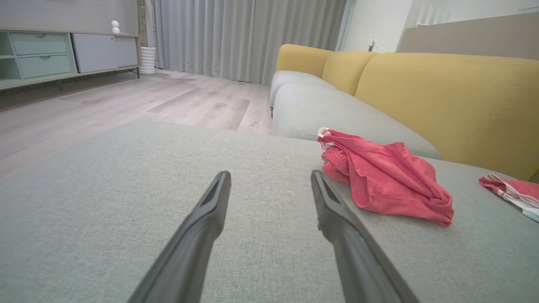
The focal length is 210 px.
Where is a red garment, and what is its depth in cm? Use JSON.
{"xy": [390, 177], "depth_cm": 27.2}
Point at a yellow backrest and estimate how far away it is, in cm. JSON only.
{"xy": [461, 97], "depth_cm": 71.3}
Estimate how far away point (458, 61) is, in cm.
77.5
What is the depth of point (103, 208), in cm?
22.3
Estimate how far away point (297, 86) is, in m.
1.387
